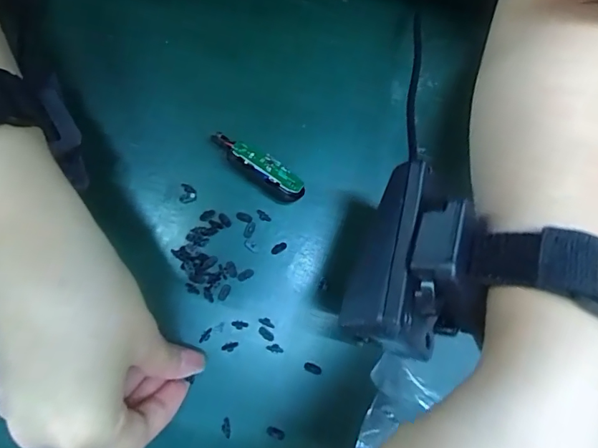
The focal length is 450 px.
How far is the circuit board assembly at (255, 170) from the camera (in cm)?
25.1
